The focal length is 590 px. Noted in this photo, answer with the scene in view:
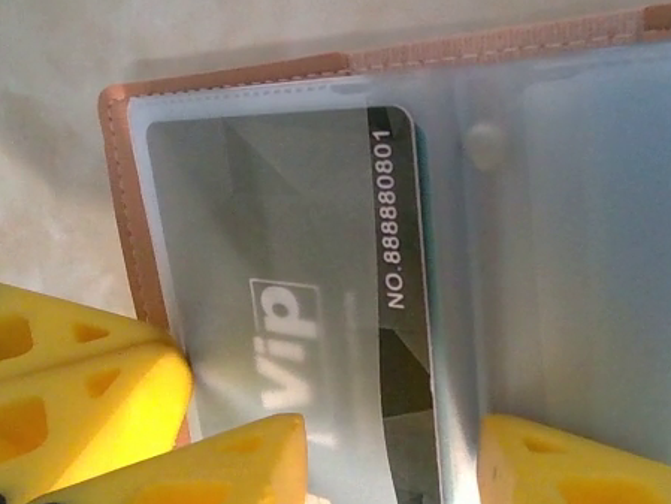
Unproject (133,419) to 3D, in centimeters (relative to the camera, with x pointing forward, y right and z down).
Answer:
(10.5, -3.4, 2.8)

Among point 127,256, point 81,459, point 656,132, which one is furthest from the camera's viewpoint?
point 127,256

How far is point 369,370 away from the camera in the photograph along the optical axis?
0.316 ft

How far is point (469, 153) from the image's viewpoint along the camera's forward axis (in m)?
0.081

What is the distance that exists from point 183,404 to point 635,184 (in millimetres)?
92

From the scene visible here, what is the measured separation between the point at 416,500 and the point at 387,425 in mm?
14

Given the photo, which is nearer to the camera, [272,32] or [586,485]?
[586,485]

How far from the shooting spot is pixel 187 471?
75mm

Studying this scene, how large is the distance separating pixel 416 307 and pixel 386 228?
0.013m

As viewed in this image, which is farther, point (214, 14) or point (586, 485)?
point (214, 14)

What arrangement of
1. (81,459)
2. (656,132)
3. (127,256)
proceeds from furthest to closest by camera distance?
(127,256) → (81,459) → (656,132)

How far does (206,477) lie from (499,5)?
2.90 inches

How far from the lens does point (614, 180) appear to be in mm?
71

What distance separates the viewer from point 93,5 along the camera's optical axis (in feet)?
0.421

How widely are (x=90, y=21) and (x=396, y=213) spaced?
8.8 centimetres

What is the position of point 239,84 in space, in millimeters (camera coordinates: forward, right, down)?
(107, -17, -30)

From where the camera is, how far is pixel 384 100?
8.4cm

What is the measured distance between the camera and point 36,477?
90mm

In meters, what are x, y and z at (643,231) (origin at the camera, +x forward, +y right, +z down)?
(0.071, 0.039, -0.003)

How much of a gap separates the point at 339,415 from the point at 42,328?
2.23 inches

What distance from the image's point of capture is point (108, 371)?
0.107 m

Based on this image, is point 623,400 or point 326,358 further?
point 326,358

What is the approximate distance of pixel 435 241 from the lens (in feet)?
0.278
